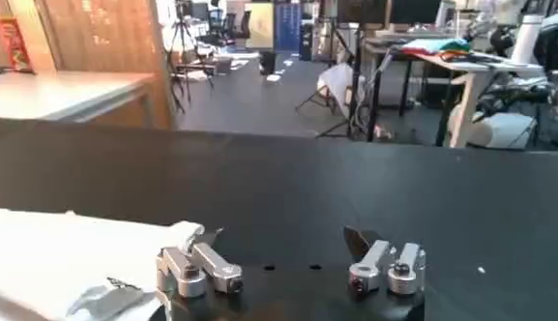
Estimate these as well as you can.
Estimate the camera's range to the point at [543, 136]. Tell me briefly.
The point at [543, 136] sits about 281 cm away.
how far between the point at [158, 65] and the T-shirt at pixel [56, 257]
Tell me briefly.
Just about 98 cm.
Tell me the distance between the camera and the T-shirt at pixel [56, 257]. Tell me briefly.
29 cm.
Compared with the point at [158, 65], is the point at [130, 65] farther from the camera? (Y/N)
Y
